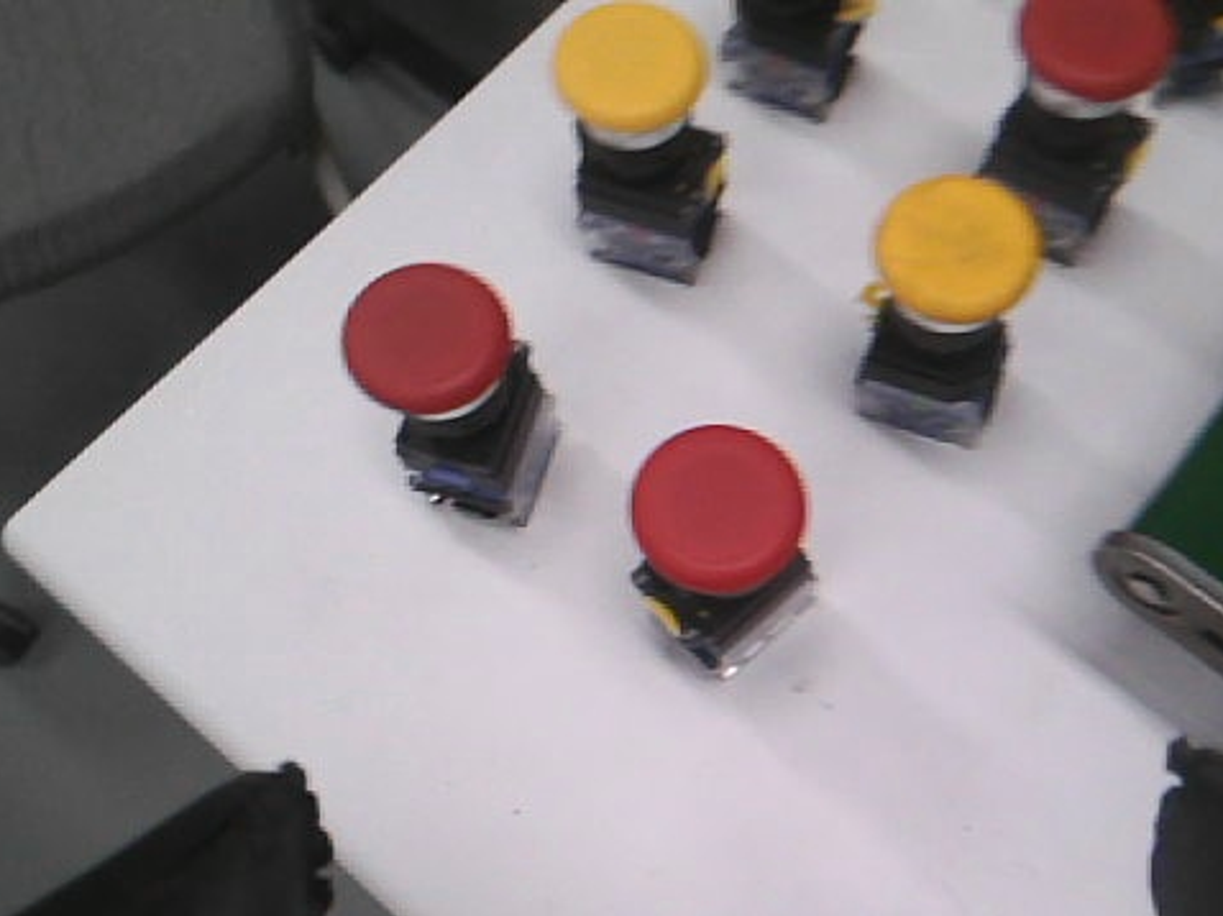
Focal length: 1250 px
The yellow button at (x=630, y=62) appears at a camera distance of thirty centimetres.
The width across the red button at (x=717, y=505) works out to four centimetres.
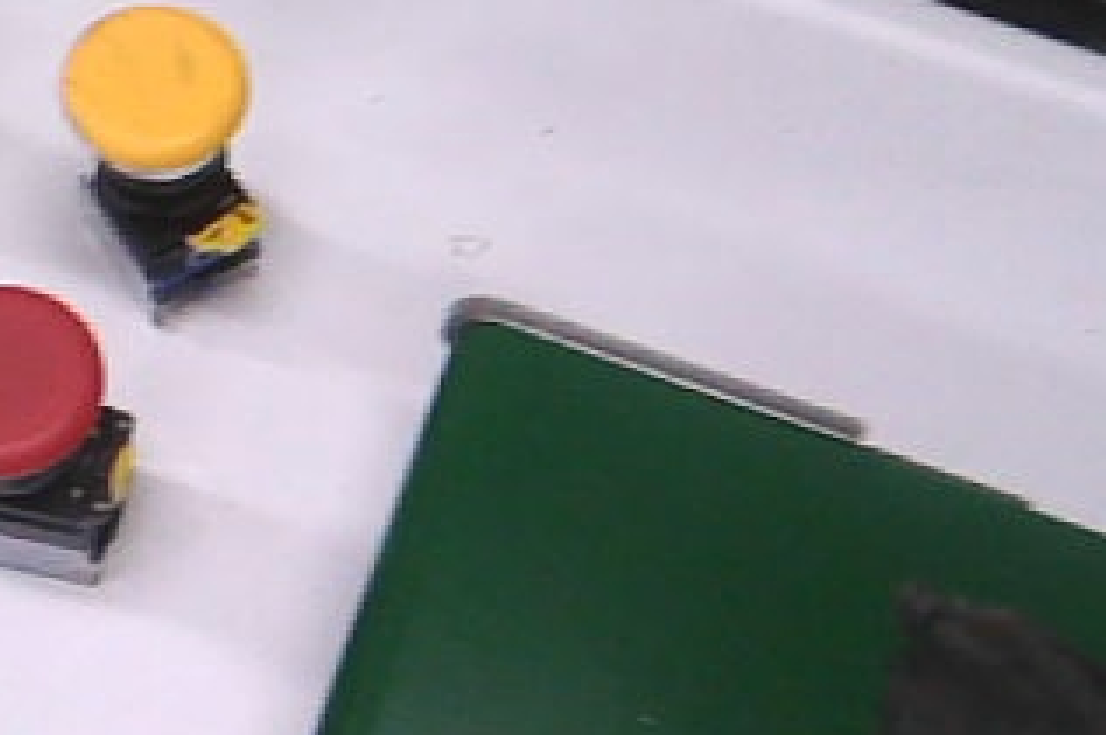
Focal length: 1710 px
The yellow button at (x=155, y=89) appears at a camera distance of thirty-four centimetres.
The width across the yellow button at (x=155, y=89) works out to four centimetres.
